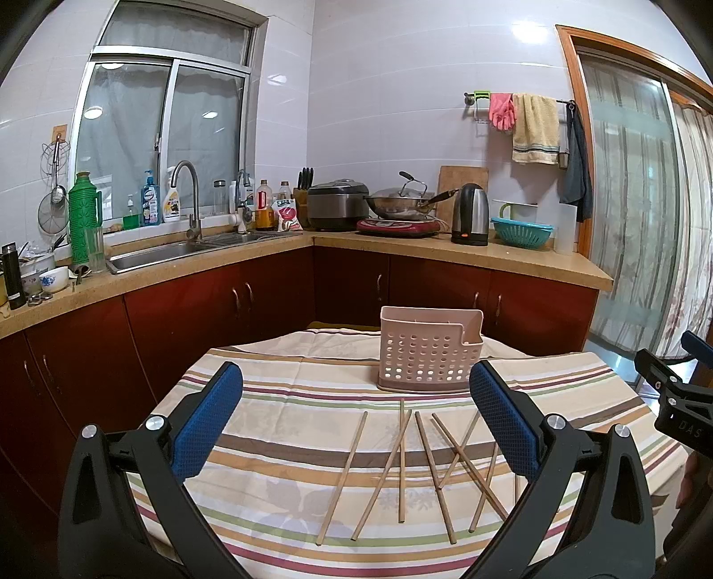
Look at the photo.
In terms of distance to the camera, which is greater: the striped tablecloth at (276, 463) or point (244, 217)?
point (244, 217)
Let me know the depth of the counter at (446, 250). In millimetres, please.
850 mm
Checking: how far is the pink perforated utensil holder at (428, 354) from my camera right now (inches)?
17.8 in
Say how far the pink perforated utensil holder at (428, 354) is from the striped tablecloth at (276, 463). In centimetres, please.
30.1 cm
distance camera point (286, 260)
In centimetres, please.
104.5 cm
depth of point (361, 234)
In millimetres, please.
1178 mm
